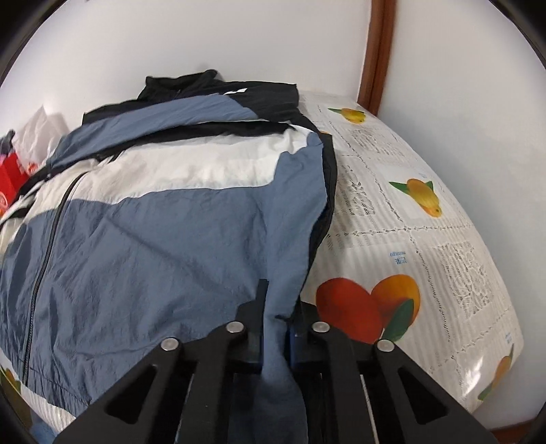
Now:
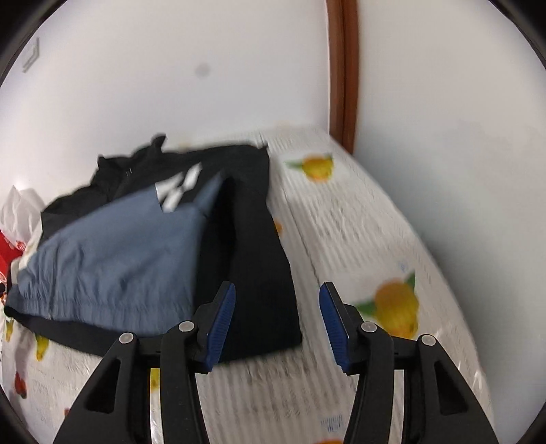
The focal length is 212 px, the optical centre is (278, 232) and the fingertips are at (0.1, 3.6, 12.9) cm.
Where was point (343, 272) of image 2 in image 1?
[380, 163]
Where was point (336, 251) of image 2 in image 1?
[374, 155]
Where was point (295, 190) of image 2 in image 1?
[337, 121]
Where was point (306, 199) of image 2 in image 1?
[347, 127]
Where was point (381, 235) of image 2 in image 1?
[404, 158]
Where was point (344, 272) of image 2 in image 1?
[381, 164]
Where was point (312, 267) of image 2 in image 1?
[357, 156]
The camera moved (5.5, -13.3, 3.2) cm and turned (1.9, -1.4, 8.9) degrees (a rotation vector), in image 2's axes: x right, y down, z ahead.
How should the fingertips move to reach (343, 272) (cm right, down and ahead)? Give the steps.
Same point in image 1: (380, 163)
Lens distortion: too large to triangulate
Depth by eye: about 20.0 cm
Right of the camera: about 6.4 cm
Down from the camera: about 3.9 cm
Offset = (right, down, depth) - fingertips = (6.4, 3.9, 20.0) - (0.1, 3.6, 12.9) = (6.3, 0.3, 7.1) cm
Would the fingertips close on that exact spot? no
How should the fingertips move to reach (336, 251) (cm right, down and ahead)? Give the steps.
Same point in image 1: (374, 155)
Lens distortion: too large to triangulate
Depth by eye: about 21.6 cm
Right of the camera: about 6.2 cm
Down from the camera: about 2.0 cm
Offset = (right, down, depth) - fingertips = (6.2, 2.0, 21.6) - (0.1, 3.6, 12.9) = (6.1, -1.6, 8.7) cm
Would the fingertips close on that exact spot? no
